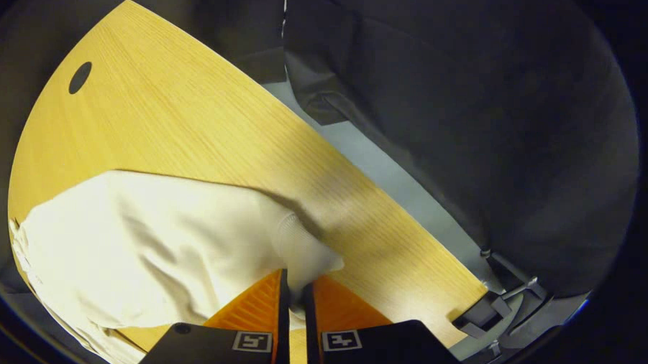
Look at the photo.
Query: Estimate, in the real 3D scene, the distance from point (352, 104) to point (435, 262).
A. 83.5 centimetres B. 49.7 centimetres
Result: A.
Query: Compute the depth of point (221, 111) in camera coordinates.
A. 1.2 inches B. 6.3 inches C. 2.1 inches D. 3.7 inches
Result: B.
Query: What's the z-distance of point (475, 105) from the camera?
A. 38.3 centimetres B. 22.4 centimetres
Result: A.
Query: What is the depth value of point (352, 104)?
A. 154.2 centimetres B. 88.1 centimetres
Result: B.
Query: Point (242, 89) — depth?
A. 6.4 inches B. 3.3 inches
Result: A.
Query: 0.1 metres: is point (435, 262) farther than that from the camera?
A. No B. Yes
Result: B.
